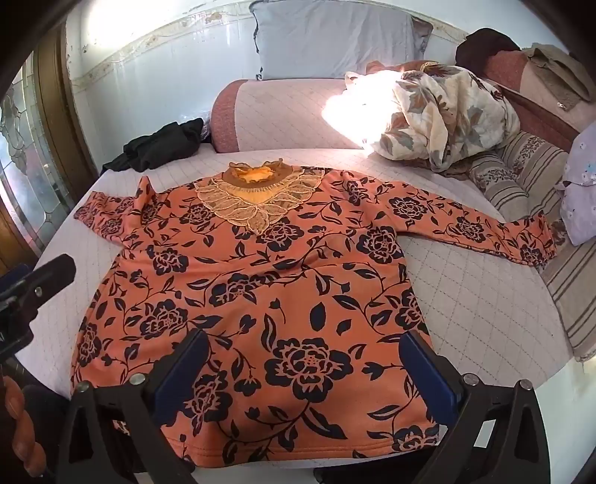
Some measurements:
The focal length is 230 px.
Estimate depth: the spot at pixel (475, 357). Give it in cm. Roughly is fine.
21 cm
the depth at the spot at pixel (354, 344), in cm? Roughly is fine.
22 cm
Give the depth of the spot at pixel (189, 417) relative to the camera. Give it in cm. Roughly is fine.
16 cm
